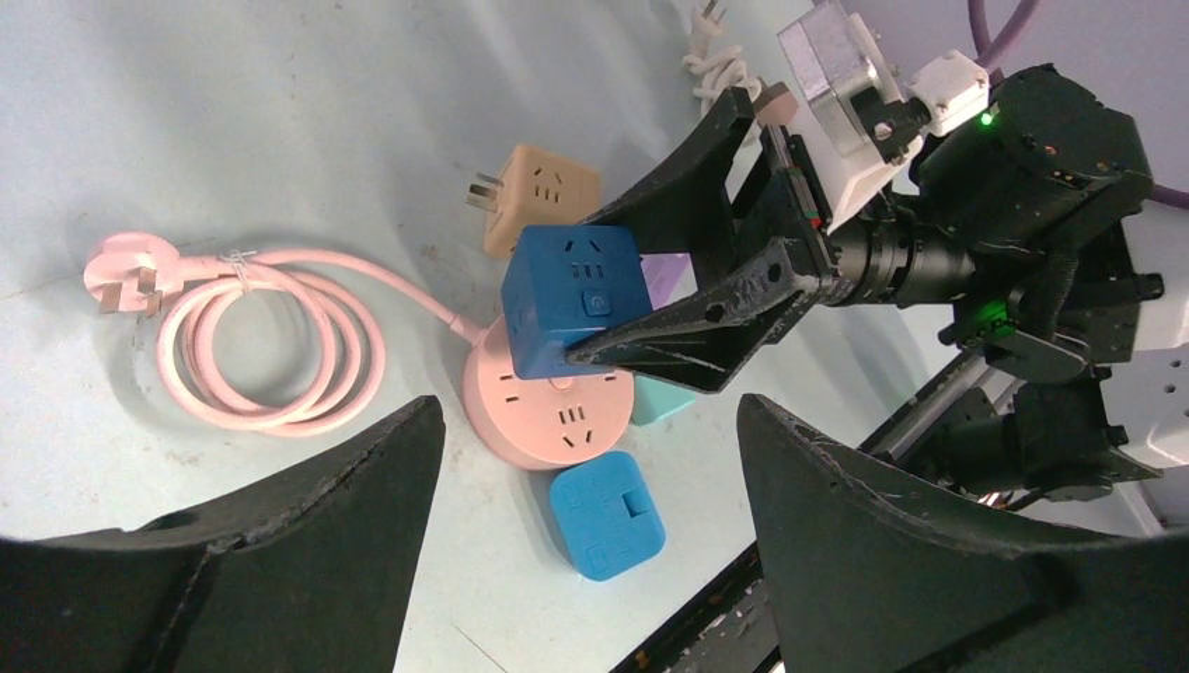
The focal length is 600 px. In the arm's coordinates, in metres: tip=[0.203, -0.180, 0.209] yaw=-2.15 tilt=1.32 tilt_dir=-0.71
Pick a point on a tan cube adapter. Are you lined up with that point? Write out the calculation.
Tan cube adapter: at (543, 192)
Going straight down, the gripper lands at: (413, 507)
Error right in the image ~ 0.043 m
Error up in the image ~ 0.177 m
Image right, in the arm's axes = (cos(yaw), sin(yaw)) = (cos(-2.15), sin(-2.15)) = (-0.547, -0.837)
Image up, in the arm's axes = (-sin(yaw), cos(yaw)) = (0.837, -0.547)
Move = error right * image right + error up * image up = 0.043 * (-0.547, -0.837) + 0.177 * (0.837, -0.547) = (0.125, -0.133) m
Target = tip + move = (0.203, -0.180) + (0.125, -0.133) = (0.328, -0.313) m
Distance to move = sqrt(0.125**2 + (-0.133)**2) = 0.183 m
Lined up (within 0.02 m)? 0.183 >= 0.02, so no
